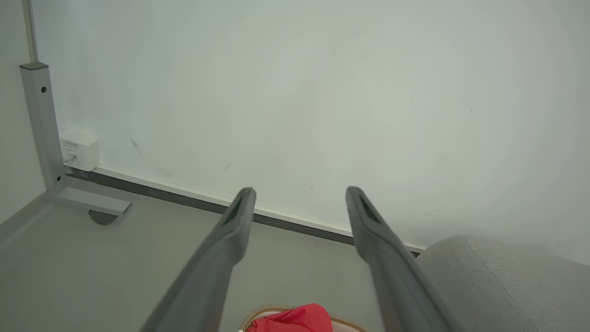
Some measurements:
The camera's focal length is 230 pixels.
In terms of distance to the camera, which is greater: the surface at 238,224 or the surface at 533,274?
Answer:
the surface at 533,274
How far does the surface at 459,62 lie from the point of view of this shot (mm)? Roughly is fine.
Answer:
around 559 mm
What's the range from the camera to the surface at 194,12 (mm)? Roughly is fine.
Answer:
around 491 mm
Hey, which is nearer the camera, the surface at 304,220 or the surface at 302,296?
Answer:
the surface at 302,296
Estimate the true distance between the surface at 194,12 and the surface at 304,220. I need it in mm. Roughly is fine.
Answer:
around 679 mm
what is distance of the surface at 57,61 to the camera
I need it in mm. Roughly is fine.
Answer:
around 523 mm
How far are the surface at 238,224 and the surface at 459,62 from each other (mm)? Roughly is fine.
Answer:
around 719 mm
